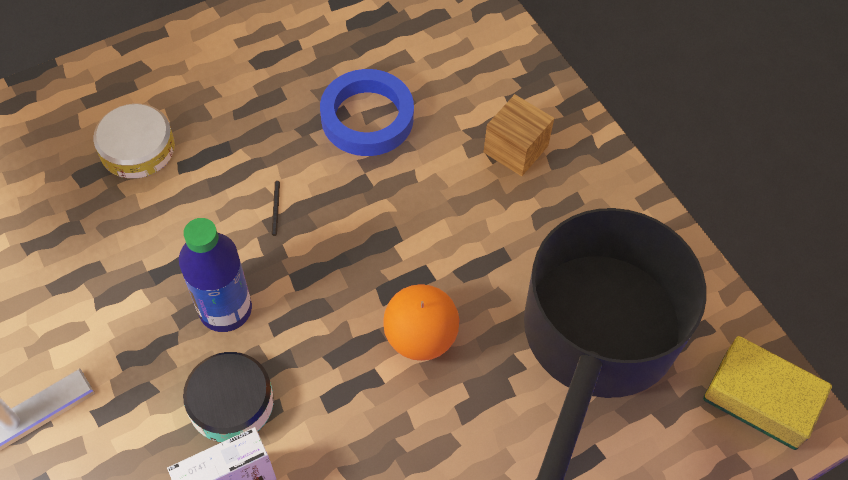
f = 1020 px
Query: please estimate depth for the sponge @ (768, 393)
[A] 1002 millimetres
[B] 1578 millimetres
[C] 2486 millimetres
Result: [A] 1002 millimetres
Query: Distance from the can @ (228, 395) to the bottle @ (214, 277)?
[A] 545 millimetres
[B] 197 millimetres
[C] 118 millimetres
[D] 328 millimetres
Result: [C] 118 millimetres
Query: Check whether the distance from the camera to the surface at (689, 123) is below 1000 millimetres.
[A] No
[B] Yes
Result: [A] No
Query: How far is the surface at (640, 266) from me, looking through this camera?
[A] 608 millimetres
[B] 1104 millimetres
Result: [B] 1104 millimetres
